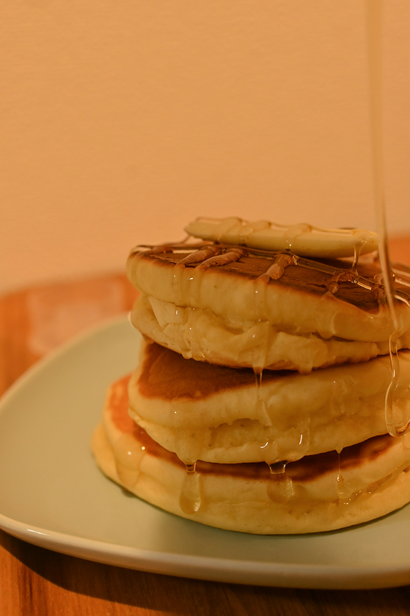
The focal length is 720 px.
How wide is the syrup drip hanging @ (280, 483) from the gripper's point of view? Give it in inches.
0.3 inches
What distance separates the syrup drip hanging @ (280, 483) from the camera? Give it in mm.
208 millimeters
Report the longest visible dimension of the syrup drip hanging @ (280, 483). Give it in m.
0.012 meters
